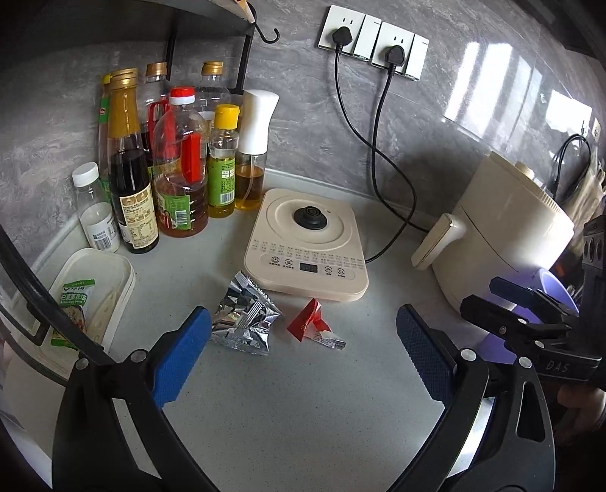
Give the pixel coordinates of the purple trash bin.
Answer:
(555, 290)

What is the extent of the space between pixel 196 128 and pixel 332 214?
0.26 m

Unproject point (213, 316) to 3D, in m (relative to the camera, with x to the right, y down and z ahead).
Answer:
(-0.101, 0.084, 0.242)

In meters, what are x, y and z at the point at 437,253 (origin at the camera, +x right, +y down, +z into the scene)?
(0.214, 0.017, 0.327)

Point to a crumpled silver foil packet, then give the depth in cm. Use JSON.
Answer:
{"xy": [244, 316], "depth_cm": 21.4}

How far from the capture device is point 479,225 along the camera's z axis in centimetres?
28.0

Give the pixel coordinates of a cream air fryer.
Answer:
(504, 231)

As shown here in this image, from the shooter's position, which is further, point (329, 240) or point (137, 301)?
point (329, 240)

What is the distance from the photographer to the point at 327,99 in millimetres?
336

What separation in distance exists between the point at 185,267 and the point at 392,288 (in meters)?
0.30

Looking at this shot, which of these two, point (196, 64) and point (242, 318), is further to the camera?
point (196, 64)

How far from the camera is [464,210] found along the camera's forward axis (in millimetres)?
321

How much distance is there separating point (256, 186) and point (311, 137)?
0.13m

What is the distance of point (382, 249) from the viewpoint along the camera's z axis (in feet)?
1.23

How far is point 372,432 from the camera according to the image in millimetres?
176

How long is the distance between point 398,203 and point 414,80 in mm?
251

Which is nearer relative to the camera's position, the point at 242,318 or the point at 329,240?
the point at 242,318

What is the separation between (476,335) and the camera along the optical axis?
295mm

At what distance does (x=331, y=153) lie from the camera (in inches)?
15.76

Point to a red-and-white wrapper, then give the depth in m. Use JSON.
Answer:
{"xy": [313, 327], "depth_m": 0.261}

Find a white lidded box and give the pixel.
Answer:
(93, 299)

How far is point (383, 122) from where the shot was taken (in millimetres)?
351
